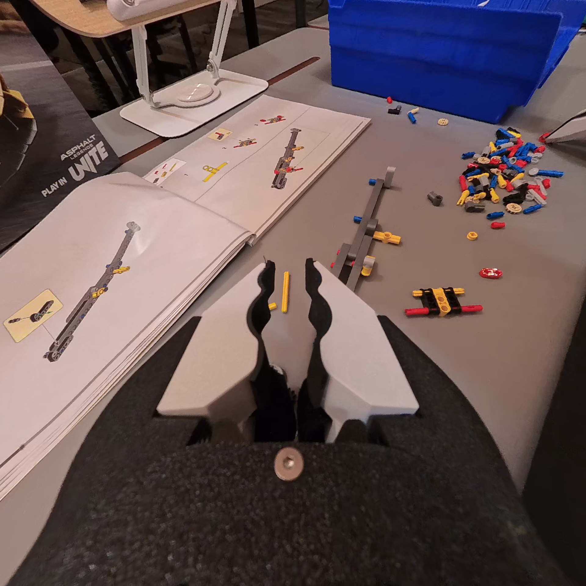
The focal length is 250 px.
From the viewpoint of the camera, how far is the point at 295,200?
10.70 inches

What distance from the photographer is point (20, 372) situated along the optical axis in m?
0.187

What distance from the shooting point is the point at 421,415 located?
6.3 cm

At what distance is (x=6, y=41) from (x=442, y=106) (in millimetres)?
482

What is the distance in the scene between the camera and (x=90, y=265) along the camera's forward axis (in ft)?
0.763

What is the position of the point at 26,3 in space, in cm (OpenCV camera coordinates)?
(-107.3, -116.8, 99.1)

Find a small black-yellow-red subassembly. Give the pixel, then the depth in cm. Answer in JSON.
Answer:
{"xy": [443, 301], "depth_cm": 18.8}

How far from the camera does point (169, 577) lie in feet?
0.121

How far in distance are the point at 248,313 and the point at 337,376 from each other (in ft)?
0.140

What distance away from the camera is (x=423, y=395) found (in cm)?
6.7

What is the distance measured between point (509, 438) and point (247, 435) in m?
0.157

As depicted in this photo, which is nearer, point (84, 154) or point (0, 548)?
point (0, 548)

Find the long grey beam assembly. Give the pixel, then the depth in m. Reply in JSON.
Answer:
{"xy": [364, 234], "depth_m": 0.233}

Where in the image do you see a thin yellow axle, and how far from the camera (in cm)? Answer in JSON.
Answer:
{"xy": [285, 291], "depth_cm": 20.7}

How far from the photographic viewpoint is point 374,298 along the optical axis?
202 mm

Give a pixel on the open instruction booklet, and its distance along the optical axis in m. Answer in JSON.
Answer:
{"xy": [190, 222], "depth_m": 0.245}

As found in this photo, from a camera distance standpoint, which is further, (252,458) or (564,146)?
(564,146)

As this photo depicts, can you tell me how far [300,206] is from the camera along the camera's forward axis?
10.56 inches

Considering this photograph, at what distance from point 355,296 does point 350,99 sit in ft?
1.396

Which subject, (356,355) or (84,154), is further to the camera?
(84,154)

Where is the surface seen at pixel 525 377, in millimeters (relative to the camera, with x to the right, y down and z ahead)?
(155, 56, 163)
